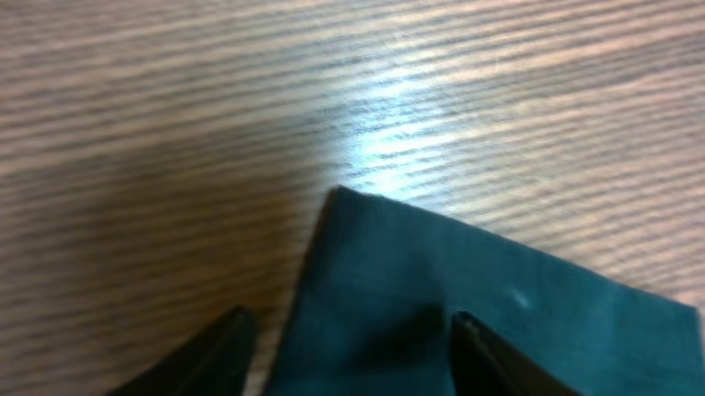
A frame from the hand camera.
Could you estimate how far point (x=492, y=232) is from the camera? Tell me briefly.
110 mm from the camera.
Let me know the depth of point (x=202, y=64). Tell me briefly.
Looks like 97 mm.
does point (x=273, y=95) exceed 48 mm in distance from the camera
True or false?
True
What's the depth of point (x=315, y=174) in this frame? Tell me briefly.
Close to 102 mm.
distance from camera to point (x=544, y=282)? Tell me briefly.
Maybe 112 mm.
What's the depth to point (x=74, y=202)? Tell me briefly.
94 mm from the camera.
